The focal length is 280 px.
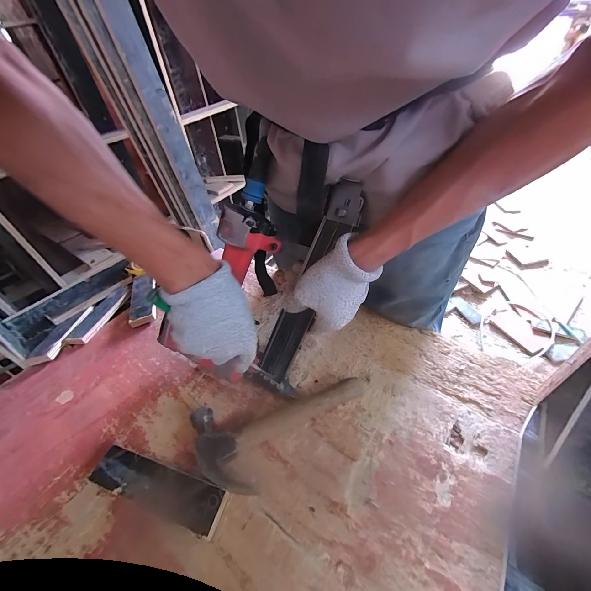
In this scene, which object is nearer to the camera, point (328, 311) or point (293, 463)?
point (328, 311)

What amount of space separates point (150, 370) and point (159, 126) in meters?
0.586

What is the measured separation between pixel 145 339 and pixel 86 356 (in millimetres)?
112

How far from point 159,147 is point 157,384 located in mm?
595

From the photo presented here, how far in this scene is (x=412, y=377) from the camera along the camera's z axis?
17.33 inches

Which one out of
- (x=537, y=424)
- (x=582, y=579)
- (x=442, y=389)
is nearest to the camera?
(x=582, y=579)

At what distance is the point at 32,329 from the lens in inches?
24.44

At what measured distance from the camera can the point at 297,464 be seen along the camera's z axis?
14.27 inches

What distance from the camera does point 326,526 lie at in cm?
31.7

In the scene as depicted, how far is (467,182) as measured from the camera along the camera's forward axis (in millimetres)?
246

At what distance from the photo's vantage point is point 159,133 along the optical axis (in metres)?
0.700

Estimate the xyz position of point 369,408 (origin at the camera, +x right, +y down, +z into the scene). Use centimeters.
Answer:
(10.8, 16.6, 41.1)

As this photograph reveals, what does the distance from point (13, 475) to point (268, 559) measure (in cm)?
37.3

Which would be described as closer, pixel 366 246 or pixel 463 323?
pixel 366 246

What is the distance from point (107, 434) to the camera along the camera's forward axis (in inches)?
16.49

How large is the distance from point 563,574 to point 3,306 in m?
1.054

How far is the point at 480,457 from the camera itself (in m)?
0.351

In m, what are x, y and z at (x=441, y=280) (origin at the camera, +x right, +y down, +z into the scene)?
(0.220, -0.023, 0.423)

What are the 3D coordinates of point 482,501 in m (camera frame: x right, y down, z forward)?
(0.211, 0.232, 0.316)

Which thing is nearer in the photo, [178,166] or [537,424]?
[537,424]

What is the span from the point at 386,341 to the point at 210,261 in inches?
13.39

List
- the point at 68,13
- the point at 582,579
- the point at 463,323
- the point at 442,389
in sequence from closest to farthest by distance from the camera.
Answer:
1. the point at 582,579
2. the point at 442,389
3. the point at 68,13
4. the point at 463,323

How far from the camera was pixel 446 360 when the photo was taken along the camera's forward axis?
461 mm
